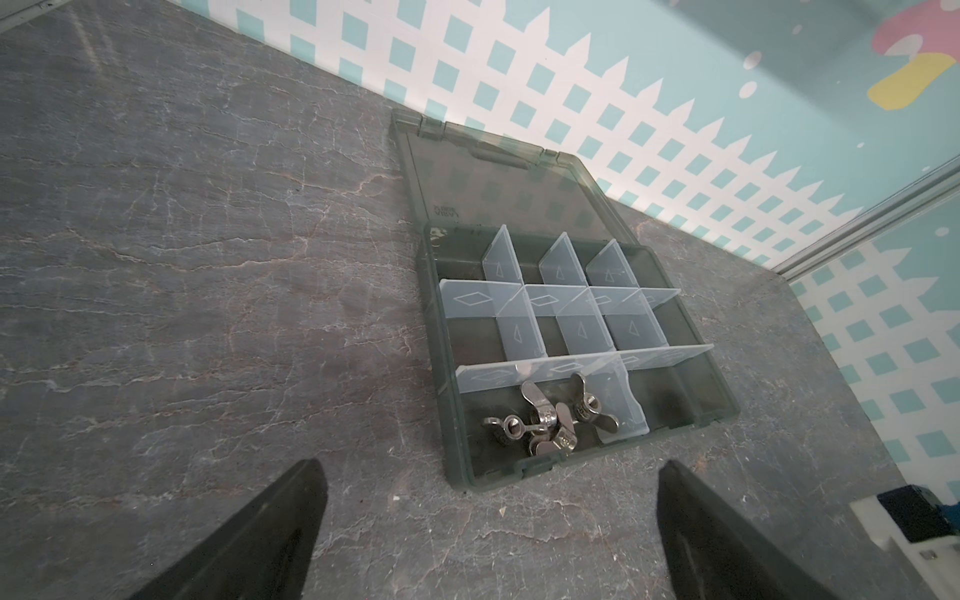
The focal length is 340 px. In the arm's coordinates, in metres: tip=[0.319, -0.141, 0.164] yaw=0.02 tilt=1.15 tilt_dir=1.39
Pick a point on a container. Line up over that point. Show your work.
Container: at (548, 296)
Going straight down, the gripper lands at: (379, 526)
Error right in the picture ≈ 0.114 m
Error up in the picture ≈ 0.164 m
Picture right, in the arm's axes = (cos(yaw), sin(yaw)) = (cos(0.02), sin(0.02)) = (1.000, 0.020)
Picture up, in the arm's axes = (-sin(yaw), cos(yaw)) = (-0.020, 1.000)
Move = error right × picture right + error up × picture up = 0.114 × (1.000, 0.020) + 0.164 × (-0.020, 1.000) = (0.111, 0.166) m
Goal = tip + move = (0.319, -0.141) + (0.111, 0.166) = (0.430, 0.025) m
Length of the move = √(0.111² + 0.166²) = 0.200 m
Lined up already (within 0.02 m)? 0.200 ≥ 0.02, so no
